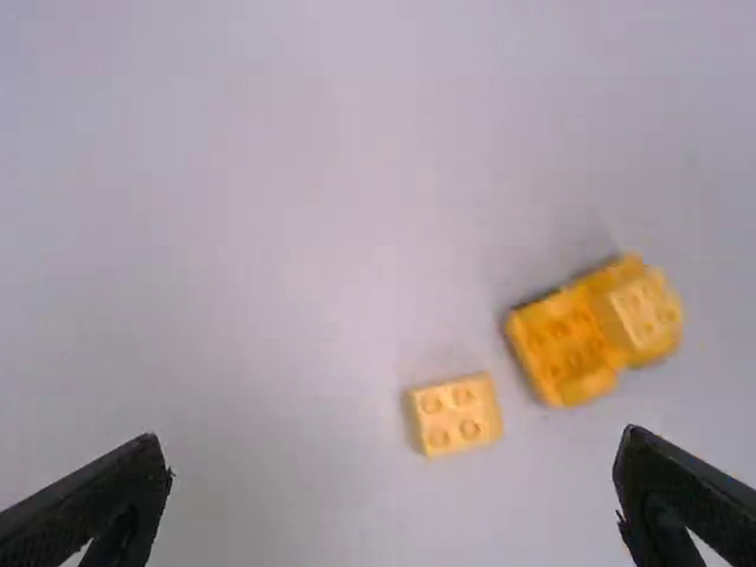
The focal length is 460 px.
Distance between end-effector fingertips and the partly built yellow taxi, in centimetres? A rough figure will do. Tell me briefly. Approximately 17 cm.
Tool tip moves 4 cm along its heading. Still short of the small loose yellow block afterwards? yes
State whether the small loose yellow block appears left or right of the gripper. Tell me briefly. Right, that's it.
